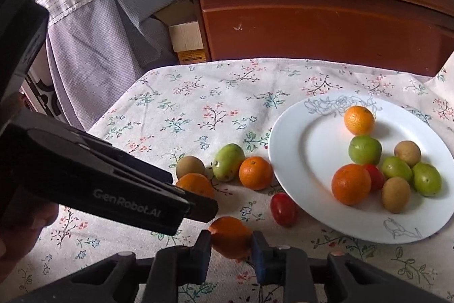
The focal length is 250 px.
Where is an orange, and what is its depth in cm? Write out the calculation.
Pixel: (231, 237)
Edge pixels: (227, 258), (231, 216)
Apparent size = √((231 - 227)² + (258 - 216)²) = 42 px
True size ≈ 2.4 cm
Depth = focal length · true size / apparent size = 250 · 2.4 / 42 = 14.3 cm
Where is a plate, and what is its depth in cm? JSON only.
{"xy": [303, 152], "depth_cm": 23.0}
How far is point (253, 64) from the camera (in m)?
0.37
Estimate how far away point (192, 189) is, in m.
0.19
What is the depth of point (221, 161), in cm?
21.9
